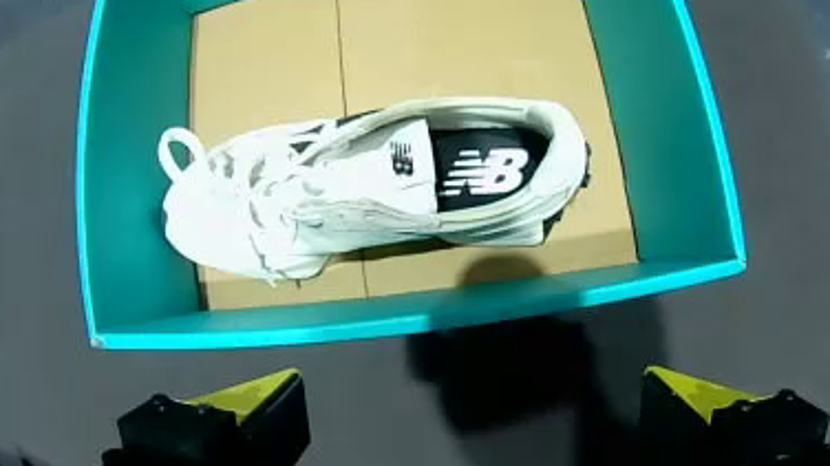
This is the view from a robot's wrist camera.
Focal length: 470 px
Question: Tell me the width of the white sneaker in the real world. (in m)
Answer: 0.074m

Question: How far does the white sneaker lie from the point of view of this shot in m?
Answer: 0.251m

